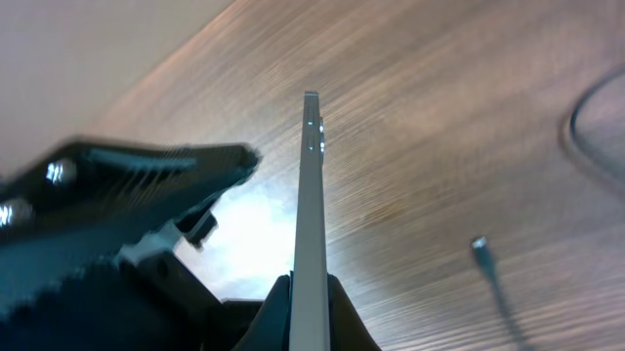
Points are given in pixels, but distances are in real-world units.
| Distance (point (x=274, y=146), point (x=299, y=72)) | 0.103 m |
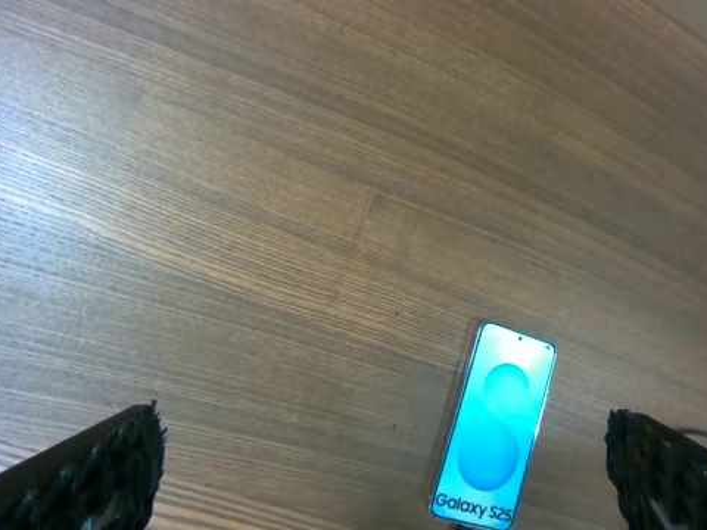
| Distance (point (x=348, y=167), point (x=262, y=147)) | 0.061 m |
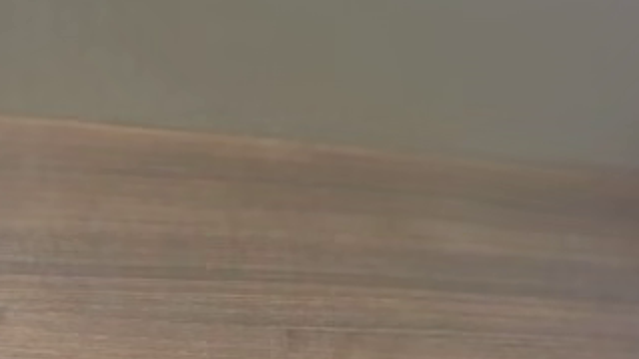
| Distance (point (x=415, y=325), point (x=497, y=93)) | 0.323 m |
